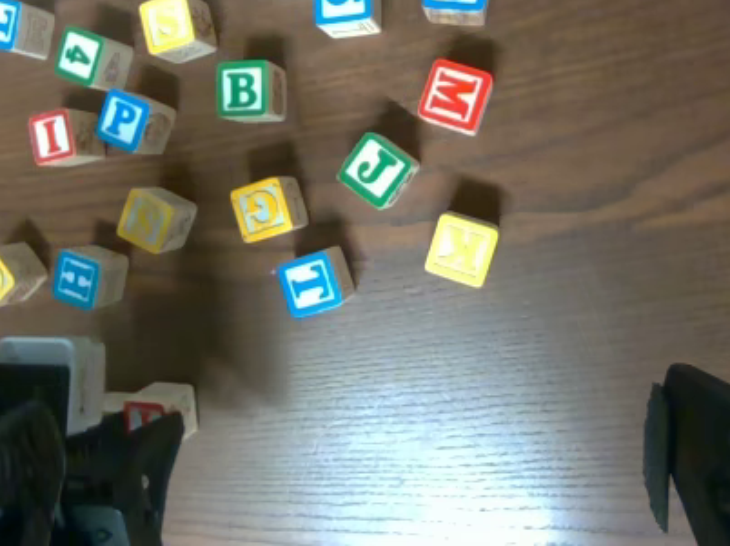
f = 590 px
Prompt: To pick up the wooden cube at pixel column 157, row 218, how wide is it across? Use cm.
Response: 4.0 centimeters wide.

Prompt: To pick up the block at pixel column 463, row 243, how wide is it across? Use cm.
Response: 3.0 centimeters wide.

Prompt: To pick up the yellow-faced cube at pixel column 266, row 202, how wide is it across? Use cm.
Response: 3.9 centimeters wide.

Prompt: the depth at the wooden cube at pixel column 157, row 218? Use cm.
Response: It's about 34.0 centimeters away.

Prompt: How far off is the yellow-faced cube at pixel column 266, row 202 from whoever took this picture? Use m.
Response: Maybe 0.320 meters.

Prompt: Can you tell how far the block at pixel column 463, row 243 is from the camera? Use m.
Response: Roughly 0.294 meters from the viewpoint.

